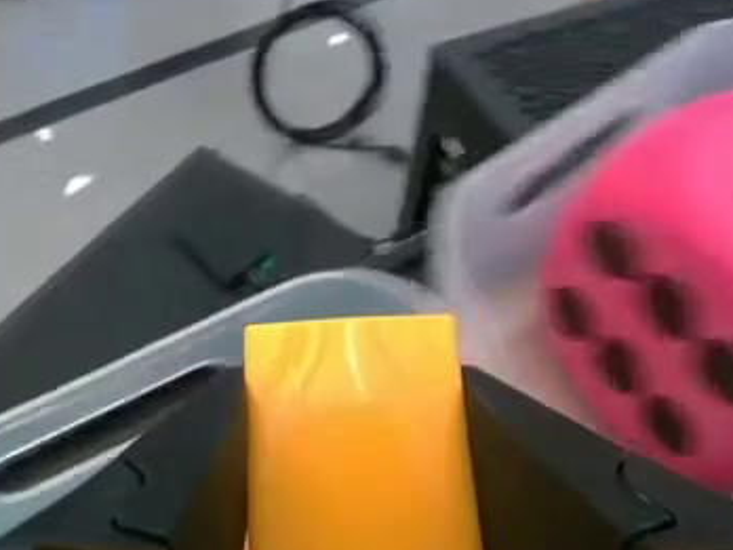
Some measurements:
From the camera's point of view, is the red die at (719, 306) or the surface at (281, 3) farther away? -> The surface at (281, 3) is deeper.
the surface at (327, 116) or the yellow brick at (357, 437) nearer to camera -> The yellow brick at (357, 437) is nearer.
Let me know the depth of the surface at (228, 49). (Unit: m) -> Approximately 1.58m.
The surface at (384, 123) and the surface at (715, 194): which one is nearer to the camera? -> The surface at (715, 194) is the nearer one.
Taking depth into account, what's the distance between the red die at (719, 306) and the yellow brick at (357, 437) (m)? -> Just about 0.10m.
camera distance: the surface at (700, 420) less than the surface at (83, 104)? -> Yes.
